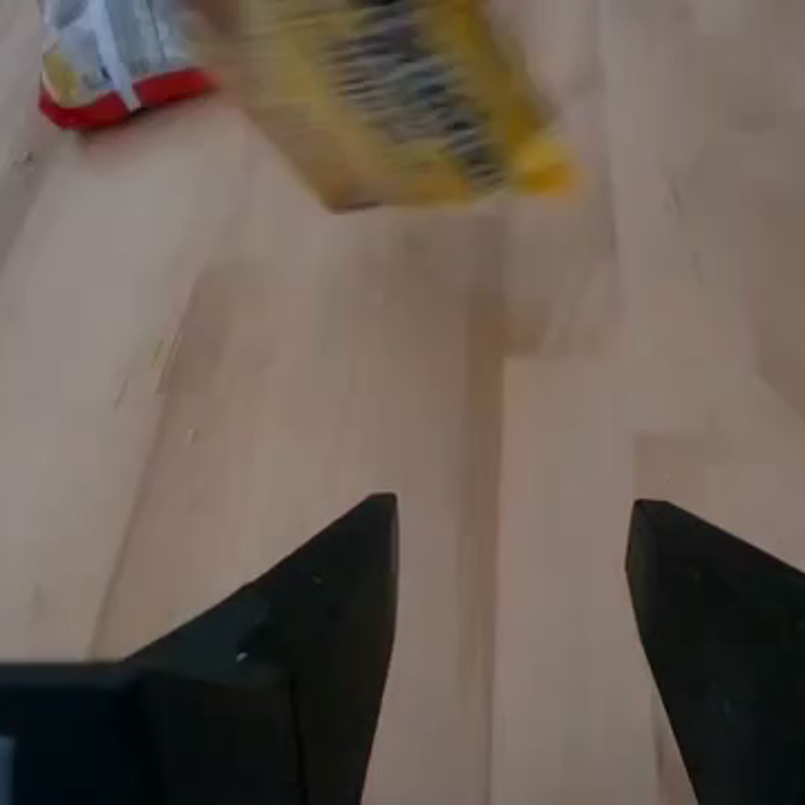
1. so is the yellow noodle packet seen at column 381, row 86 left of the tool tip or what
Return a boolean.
True
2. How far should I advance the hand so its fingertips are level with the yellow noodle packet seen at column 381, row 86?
0.140 metres.
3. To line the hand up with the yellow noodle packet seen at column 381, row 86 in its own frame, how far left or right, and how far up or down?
Left: 0.034 metres and up: 0.073 metres.
